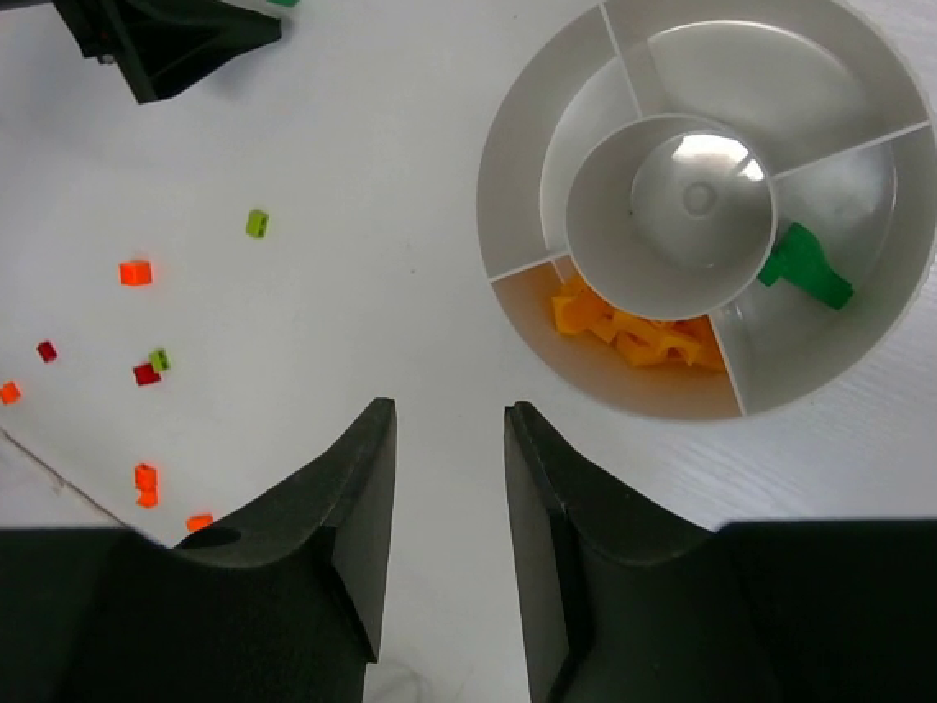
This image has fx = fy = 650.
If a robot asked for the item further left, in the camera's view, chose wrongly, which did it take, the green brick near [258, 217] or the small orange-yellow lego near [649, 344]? the small orange-yellow lego
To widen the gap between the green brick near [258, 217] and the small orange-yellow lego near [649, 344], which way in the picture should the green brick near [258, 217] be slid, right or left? left
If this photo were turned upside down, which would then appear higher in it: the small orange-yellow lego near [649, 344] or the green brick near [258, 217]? the small orange-yellow lego
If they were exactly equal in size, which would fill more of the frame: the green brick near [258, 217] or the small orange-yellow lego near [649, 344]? the small orange-yellow lego
